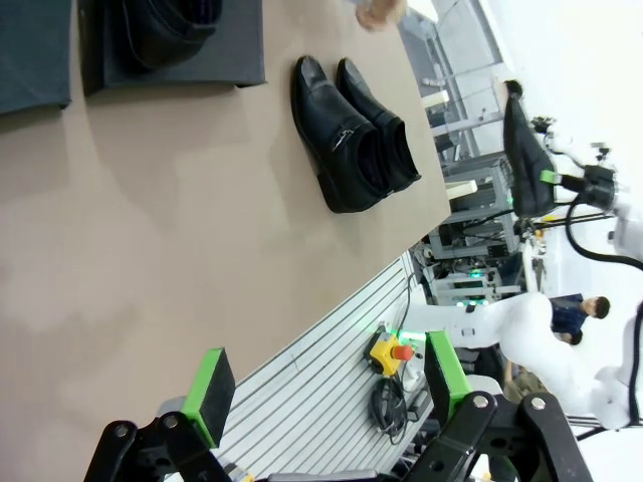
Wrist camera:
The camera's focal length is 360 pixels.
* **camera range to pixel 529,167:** 67cm
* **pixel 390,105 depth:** 80cm
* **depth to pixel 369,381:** 86cm
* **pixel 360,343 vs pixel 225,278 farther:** pixel 360,343
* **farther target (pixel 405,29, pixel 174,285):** pixel 405,29
